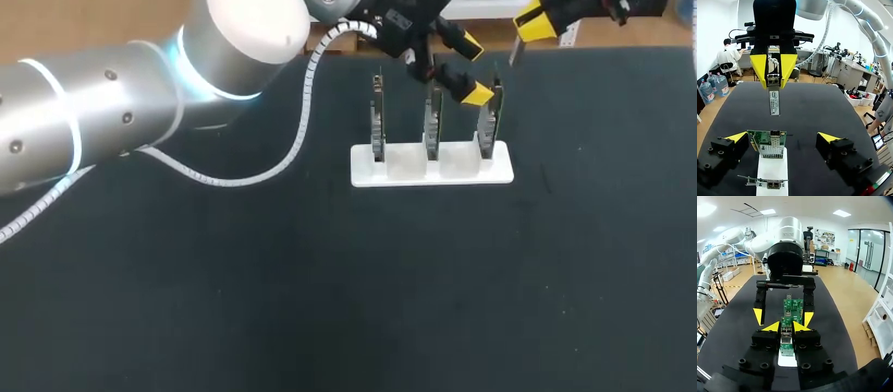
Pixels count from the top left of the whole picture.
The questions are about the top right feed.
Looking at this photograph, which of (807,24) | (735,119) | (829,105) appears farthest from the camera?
(807,24)

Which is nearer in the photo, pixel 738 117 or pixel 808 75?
pixel 738 117

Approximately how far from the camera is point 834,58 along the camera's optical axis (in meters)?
2.06

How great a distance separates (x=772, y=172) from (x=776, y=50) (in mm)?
2194

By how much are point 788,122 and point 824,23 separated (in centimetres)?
311.8

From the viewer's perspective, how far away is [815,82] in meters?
2.37

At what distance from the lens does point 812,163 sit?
0.23m

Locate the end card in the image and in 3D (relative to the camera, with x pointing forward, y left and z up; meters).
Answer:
[768, 144], at (0.161, 0.050, -0.090)

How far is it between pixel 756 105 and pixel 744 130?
0.452ft

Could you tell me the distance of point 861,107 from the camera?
5.722 feet

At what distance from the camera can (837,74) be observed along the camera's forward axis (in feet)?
7.87

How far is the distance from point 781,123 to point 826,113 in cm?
20.4

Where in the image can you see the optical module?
[774, 101]

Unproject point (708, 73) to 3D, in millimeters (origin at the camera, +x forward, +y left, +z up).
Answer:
(1518, 2071, 635)

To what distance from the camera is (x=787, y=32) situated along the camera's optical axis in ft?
0.46

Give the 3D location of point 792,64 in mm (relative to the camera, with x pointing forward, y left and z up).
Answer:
(133, 3, 49)

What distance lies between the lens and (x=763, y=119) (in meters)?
0.34

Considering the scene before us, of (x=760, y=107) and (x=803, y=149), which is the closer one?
(x=803, y=149)

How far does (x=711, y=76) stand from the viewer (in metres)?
1.35
